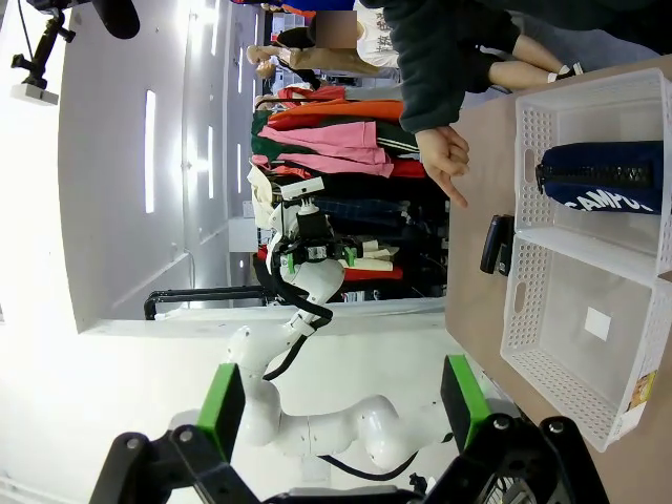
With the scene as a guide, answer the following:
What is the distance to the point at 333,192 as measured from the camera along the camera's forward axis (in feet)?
6.20

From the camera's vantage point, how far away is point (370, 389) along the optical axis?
202.5 cm

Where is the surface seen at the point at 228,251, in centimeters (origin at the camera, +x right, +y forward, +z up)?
(-164.3, 556.8, 8.8)

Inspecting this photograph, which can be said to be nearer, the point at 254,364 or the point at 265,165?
the point at 254,364

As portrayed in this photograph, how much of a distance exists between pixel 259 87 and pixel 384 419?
5826 millimetres

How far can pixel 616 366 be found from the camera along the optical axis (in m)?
0.40

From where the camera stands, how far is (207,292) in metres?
2.20

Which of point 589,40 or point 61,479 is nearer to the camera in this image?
point 589,40

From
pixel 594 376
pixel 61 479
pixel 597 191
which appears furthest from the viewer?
pixel 61 479

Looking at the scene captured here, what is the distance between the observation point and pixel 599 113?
1.349 ft

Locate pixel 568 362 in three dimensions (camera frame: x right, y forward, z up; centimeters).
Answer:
(36.2, 50.6, -16.5)

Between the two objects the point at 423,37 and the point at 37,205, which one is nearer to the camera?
the point at 423,37

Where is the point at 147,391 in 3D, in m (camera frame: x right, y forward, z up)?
(-1.025, 1.791, -0.721)

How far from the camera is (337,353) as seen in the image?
195.8cm

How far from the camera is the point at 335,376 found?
1.98m

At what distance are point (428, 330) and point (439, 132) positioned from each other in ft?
5.32

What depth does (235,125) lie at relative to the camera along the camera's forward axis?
544.8 cm

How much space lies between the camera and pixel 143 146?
9.030ft

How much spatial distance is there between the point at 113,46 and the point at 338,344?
250.7cm

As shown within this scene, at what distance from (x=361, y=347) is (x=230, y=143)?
4379 mm

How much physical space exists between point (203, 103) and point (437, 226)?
3.23 m

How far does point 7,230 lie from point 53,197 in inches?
16.08

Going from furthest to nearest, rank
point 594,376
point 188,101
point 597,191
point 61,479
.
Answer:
point 188,101
point 61,479
point 594,376
point 597,191
